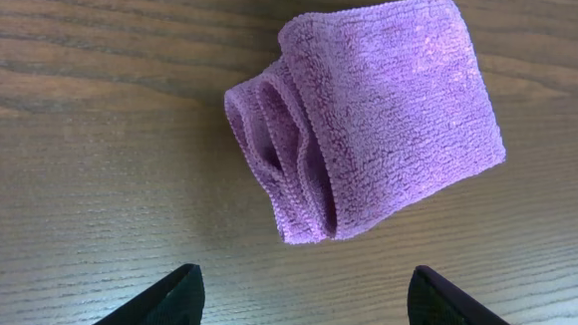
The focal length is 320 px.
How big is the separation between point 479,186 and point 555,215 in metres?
0.075

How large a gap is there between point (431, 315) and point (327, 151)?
0.242ft

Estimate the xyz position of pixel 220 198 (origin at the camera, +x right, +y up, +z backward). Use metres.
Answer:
(-0.038, -0.020, -0.182)

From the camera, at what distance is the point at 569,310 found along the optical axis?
23.4 cm

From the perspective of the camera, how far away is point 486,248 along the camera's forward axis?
0.221 m

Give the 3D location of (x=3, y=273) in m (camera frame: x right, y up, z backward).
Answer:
(-0.135, -0.052, -0.157)

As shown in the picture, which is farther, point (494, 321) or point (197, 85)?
point (197, 85)

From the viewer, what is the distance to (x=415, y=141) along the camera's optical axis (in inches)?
6.17

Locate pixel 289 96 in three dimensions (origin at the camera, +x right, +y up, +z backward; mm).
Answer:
(0, 28, -139)

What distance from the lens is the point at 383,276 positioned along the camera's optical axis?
201 millimetres

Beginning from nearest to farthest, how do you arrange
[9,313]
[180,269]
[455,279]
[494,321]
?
[494,321] < [180,269] < [9,313] < [455,279]

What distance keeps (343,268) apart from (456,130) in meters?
0.104

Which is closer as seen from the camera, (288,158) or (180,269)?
(180,269)

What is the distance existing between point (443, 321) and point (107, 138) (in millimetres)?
171

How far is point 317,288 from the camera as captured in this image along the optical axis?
0.191 metres

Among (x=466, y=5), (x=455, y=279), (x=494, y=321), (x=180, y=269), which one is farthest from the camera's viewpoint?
(x=466, y=5)

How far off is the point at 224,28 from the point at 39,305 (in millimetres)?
172

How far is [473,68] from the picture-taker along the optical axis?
18.3cm

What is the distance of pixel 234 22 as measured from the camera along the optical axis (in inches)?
7.58

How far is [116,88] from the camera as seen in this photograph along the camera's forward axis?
175 mm

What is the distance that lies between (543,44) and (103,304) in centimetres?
35.2

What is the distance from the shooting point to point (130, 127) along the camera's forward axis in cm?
17.5

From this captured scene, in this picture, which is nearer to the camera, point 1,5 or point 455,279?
point 1,5
